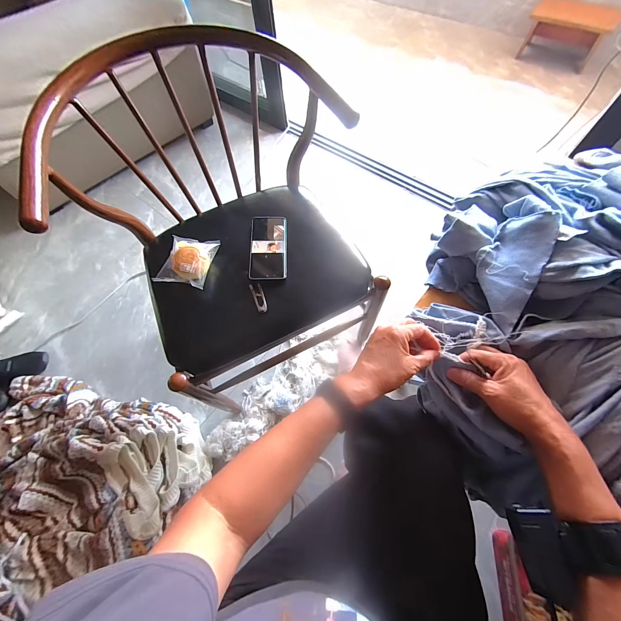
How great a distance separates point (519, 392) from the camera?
31.6 centimetres

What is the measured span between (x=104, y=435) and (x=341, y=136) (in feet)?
4.696

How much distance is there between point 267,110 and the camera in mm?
1321

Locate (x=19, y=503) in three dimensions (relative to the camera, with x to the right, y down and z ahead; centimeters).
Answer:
(-65.0, 43.1, 64.1)

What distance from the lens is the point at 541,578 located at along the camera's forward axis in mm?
252

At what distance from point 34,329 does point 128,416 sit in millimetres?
577

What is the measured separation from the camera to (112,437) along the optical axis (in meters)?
0.713

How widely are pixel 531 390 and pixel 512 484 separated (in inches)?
5.34

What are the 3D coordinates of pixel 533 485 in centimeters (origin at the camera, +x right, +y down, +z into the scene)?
(26.5, 20.9, 34.2)

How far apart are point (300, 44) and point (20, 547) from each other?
6.862 ft

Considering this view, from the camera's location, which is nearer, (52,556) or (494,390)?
(494,390)

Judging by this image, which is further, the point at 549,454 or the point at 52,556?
the point at 52,556

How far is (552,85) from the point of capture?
134.9cm

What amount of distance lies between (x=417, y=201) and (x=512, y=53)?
1159mm

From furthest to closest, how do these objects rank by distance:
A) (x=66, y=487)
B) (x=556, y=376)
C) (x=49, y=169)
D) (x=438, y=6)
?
(x=438, y=6) → (x=66, y=487) → (x=49, y=169) → (x=556, y=376)

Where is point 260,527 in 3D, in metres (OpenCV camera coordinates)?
(-0.050, 0.215, 0.285)

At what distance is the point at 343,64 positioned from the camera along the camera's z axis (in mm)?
1401

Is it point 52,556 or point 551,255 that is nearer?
point 551,255

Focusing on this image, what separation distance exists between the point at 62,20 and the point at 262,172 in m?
0.776

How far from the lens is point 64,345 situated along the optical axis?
0.974 m

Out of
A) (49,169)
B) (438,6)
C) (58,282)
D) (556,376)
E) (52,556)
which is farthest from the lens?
(438,6)

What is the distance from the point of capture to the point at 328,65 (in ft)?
4.578

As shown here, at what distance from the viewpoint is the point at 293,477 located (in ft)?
0.991
